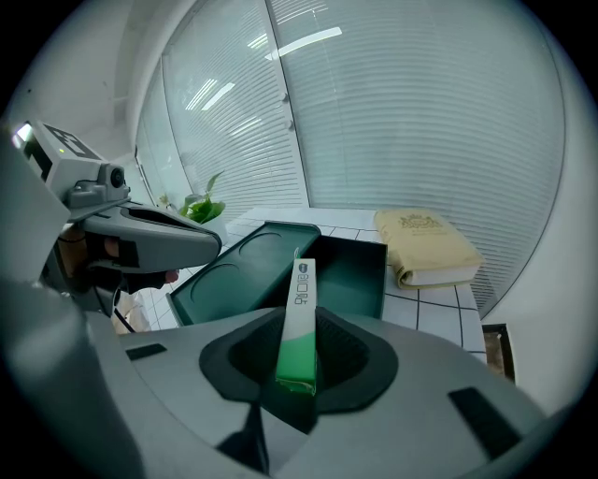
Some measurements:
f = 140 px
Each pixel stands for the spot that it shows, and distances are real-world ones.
Now find how far the point at (378, 206) is from the point at (380, 223).
8.3 inches.
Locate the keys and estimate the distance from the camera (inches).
Not found.
Please determine whether the point at (391, 162) is closer to the camera than the point at (348, 170).
Yep.
What depth would a depth sensor at the camera report for the open box located at (354, 270)?
9.4 inches.
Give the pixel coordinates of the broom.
Broom not visible.
